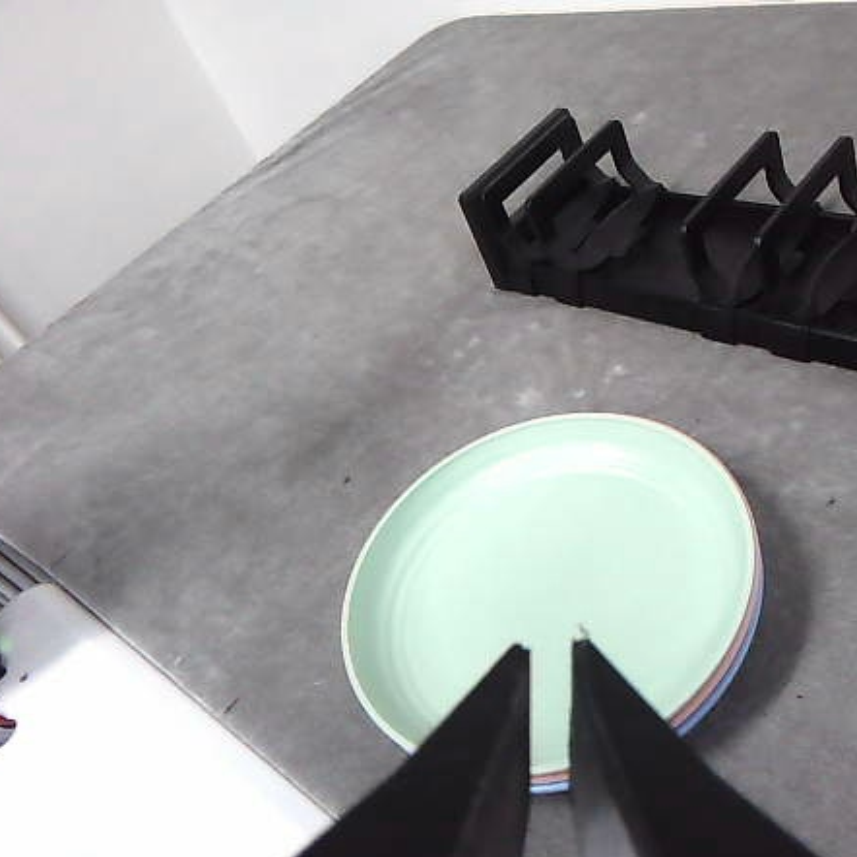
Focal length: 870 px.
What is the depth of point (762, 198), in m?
0.608
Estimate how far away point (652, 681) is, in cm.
39.1
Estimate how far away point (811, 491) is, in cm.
44.5
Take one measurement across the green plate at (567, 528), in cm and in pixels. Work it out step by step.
Physical size ≈ 20.2 cm
Edges: (358, 692), (745, 504)
Apparent size = √((745 - 358)² + (692 - 504)²) = 430 px
